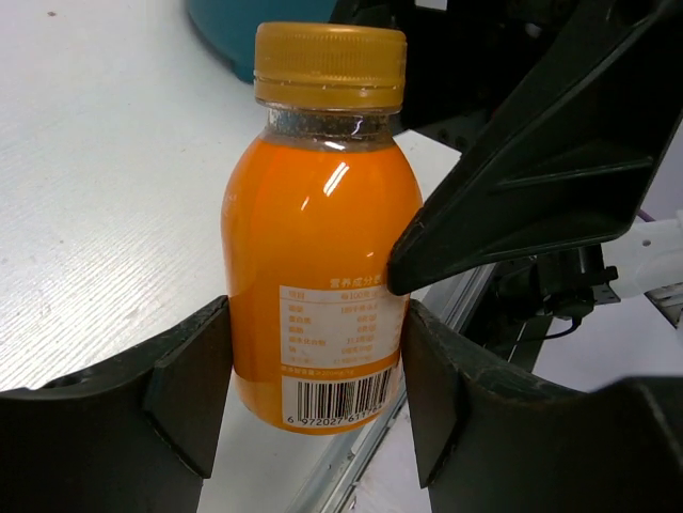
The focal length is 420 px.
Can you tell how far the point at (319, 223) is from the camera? 10.2 centimetres from the camera.
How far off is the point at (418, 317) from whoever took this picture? The depth is 12.0 centimetres.
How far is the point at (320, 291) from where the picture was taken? The camera is 10.6 centimetres from the point at (320, 291).
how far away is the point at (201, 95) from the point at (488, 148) Close to 42.1 centimetres.
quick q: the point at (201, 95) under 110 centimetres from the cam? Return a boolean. true
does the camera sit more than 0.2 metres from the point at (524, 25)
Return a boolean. false
